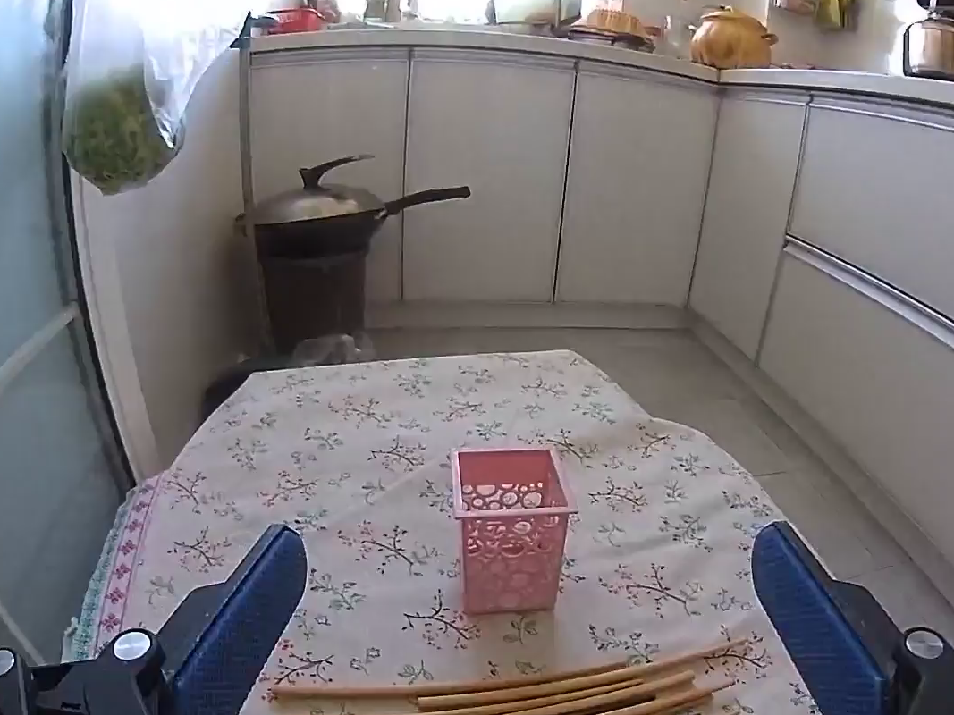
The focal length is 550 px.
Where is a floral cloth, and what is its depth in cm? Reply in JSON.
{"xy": [341, 453], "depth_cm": 52.0}
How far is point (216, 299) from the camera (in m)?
1.03
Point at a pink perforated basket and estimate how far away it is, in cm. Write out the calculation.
Location: (519, 561)
Endpoints: (462, 531), (568, 525)
Span in pixels = √((568 − 462)² + (531 − 525)²) = 106 px
Physical span ≈ 6.8 cm
Distance from the camera = focal length × physical span / span in pixels = 550 × 6.8 / 106 = 35.3 cm
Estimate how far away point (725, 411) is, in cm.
121.0
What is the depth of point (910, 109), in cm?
68.1
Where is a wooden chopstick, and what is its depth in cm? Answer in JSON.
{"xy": [544, 707], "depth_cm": 30.5}
